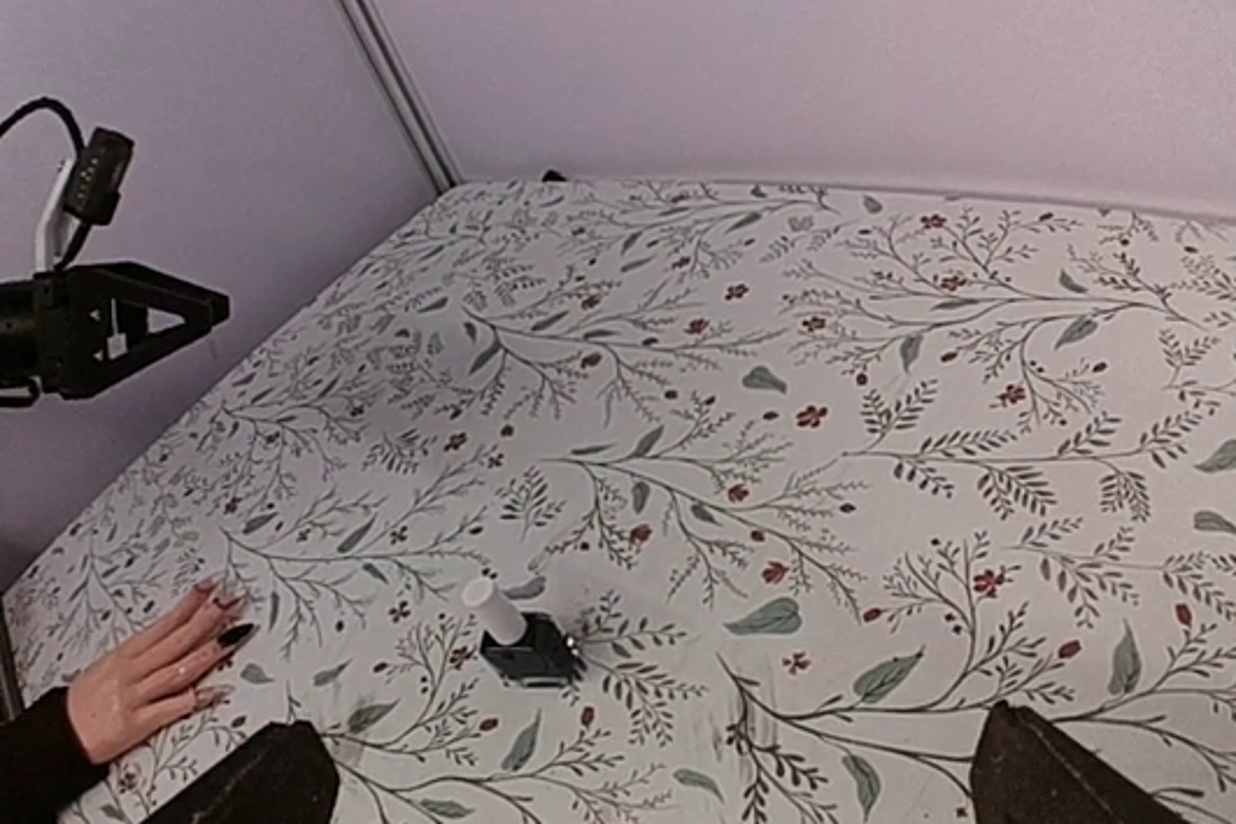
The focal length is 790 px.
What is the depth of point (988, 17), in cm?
45.0
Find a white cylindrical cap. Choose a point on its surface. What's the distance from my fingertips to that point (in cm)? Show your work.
Where the fingertips would meet: pixel (646, 770), depth ≈ 9.3 cm
White cylindrical cap: pixel (485, 601), depth ≈ 31.4 cm
Forward = object depth - fingertip depth = 31.4 - 9.3 = 22.1 cm
Right of the fingertips ≈ -6.3 cm
Down from the fingertips ≈ 4.5 cm
Distance = √(forward² + right² + down²) = √(22.1² + (-6.3)² + 4.5²) = 23.4 cm
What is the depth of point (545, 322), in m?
0.59
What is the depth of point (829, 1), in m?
0.52
